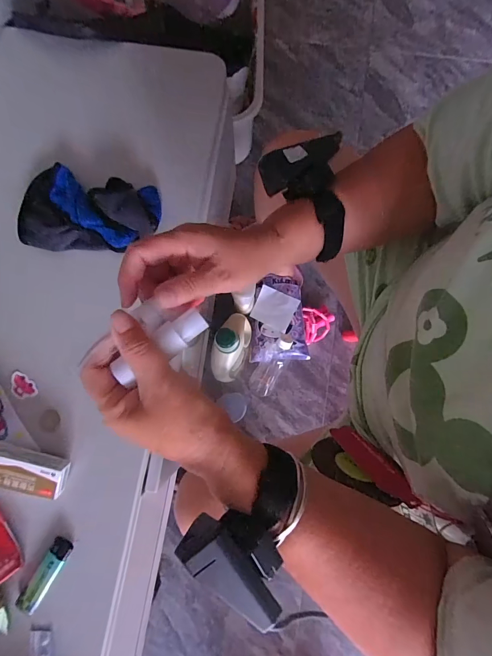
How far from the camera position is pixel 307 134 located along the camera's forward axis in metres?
0.85

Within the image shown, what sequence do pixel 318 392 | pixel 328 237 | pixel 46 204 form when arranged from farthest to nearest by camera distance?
pixel 318 392 → pixel 46 204 → pixel 328 237

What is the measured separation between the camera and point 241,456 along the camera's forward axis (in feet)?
0.72

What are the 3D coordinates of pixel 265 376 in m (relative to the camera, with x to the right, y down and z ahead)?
(0.043, 0.109, 0.757)

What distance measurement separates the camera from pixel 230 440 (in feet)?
0.73

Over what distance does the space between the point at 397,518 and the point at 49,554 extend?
1.167 ft

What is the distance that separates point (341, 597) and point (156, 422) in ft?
0.52

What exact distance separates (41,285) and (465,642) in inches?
21.44

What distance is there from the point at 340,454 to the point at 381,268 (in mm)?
219

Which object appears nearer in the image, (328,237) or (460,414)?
(460,414)

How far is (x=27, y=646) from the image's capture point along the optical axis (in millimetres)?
346

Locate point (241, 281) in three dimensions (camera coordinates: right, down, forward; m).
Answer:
(-0.004, -0.036, 0.260)

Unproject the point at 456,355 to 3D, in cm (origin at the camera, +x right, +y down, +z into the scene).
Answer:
(14.4, 1.9, 23.1)

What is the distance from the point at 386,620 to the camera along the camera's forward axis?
20.4 centimetres

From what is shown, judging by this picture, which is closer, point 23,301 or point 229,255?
point 229,255

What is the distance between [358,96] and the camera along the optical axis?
0.85 m

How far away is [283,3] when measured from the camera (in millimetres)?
799

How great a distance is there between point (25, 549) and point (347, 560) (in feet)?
1.13

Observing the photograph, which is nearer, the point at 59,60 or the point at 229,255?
the point at 229,255

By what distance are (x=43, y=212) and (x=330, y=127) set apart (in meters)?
0.74

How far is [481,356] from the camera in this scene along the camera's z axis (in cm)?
21.8

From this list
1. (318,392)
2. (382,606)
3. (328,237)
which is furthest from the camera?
(318,392)

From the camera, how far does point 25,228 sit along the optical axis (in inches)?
15.75
